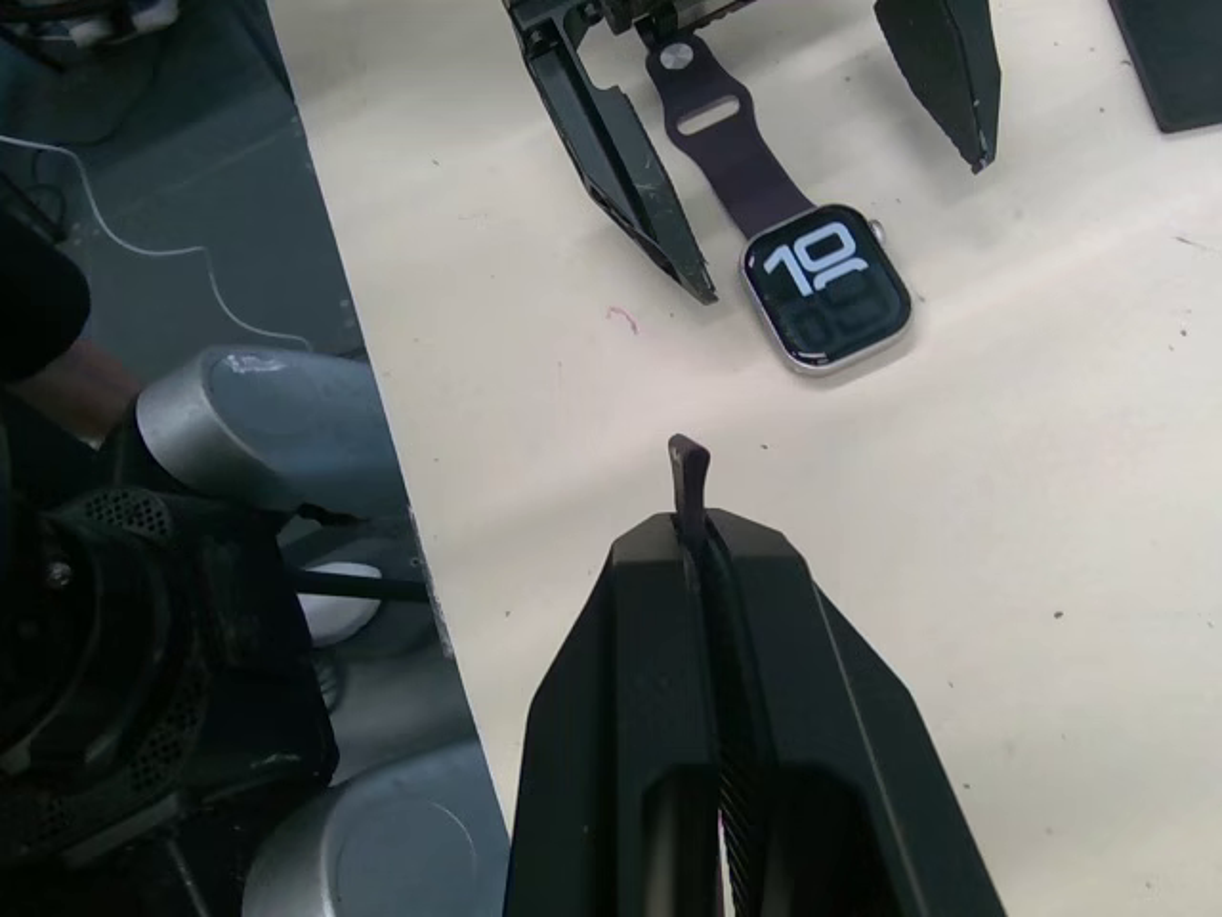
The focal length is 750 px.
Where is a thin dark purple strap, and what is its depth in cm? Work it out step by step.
Position in the image: (732, 153)
Edges: (687, 153), (754, 116)
Apparent size = √((754 − 687)² + (153 − 116)²) = 77 px
True size ≈ 2.2 cm
Depth = focal length × true size / apparent size = 750 × 2.2 / 77 = 21.4 cm
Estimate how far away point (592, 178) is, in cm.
17.5
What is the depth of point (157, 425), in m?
0.341
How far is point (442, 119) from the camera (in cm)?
25.0
